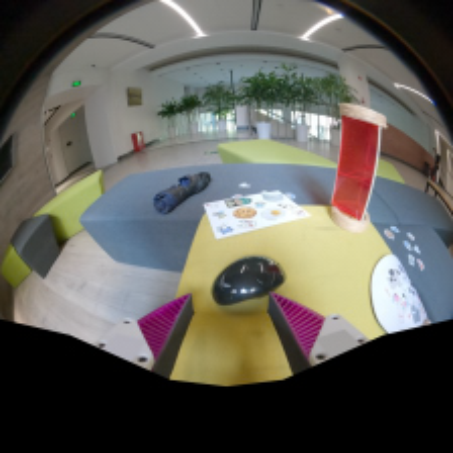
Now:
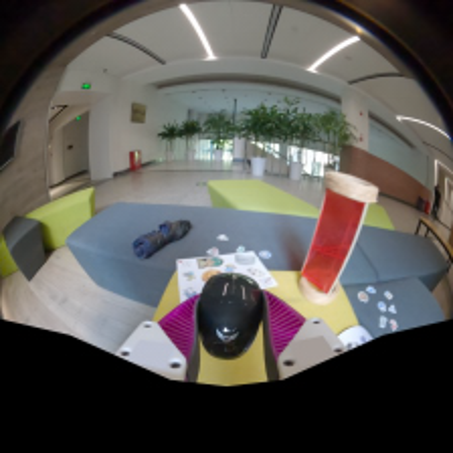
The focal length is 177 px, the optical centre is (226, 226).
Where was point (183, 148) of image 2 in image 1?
[185, 123]
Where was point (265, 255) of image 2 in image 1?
[290, 196]
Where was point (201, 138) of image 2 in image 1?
[201, 111]
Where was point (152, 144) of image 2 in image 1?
[153, 124]
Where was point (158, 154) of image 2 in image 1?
[161, 132]
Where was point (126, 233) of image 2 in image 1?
[143, 196]
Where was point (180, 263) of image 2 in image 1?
[208, 206]
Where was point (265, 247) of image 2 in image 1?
[288, 190]
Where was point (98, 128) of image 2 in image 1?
[95, 118]
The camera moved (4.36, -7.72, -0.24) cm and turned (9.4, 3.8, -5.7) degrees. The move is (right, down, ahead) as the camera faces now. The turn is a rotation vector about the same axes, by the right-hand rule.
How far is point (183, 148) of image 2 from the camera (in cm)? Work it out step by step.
Match in image 1: (185, 123)
Lens distortion: too large to triangulate
Depth by eye: about 593.5 cm
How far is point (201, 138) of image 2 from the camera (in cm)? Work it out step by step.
Match in image 1: (201, 111)
Lens distortion: too large to triangulate
Depth by eye: about 564.0 cm
